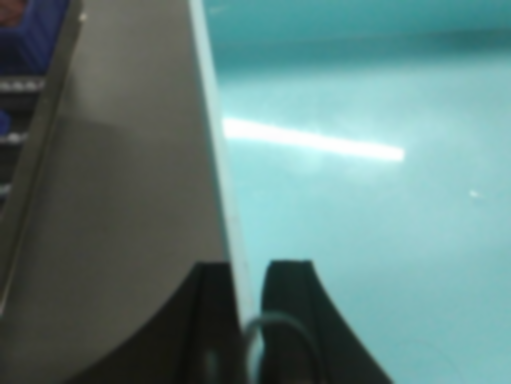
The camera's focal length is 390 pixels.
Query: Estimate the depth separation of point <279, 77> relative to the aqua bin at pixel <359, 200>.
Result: 2.9 in
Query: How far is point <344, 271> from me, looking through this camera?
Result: 7.7 in
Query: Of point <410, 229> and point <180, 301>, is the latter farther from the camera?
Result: no
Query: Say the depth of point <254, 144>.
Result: 9.2 in
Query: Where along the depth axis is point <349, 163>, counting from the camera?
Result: 9.1 in
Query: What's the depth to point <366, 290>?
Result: 7.6 in
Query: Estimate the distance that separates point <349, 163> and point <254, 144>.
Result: 2.2 in
